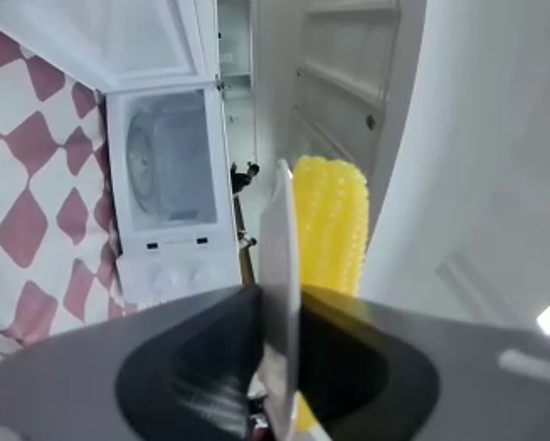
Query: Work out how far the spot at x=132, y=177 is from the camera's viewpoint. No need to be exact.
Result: 0.46 m.
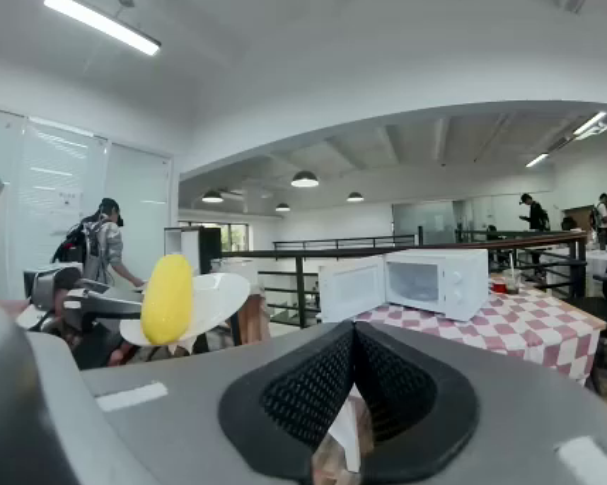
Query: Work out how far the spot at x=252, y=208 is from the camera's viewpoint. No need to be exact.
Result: 6.19 m.
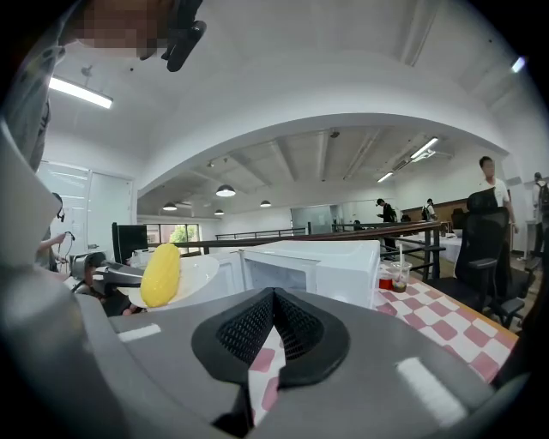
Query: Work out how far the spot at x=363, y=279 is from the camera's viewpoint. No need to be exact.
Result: 0.18 m.
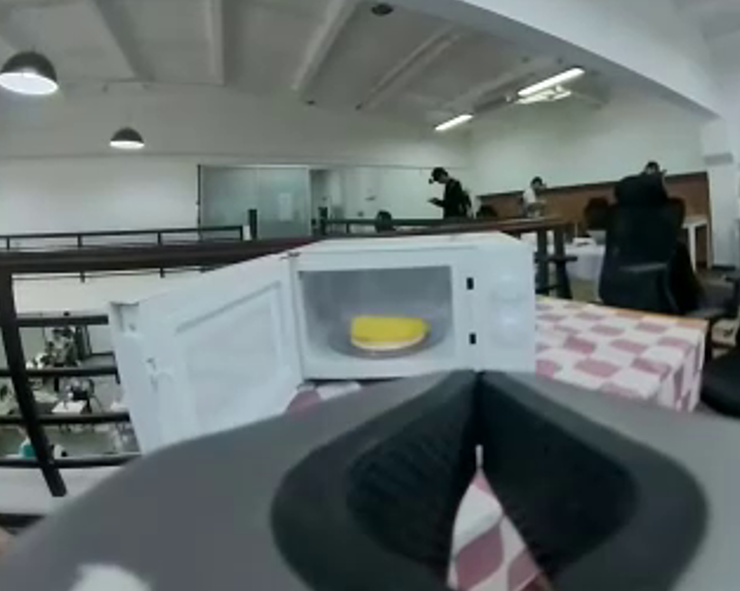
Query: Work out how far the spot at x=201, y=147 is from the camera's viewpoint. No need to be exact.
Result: 4.86 m.
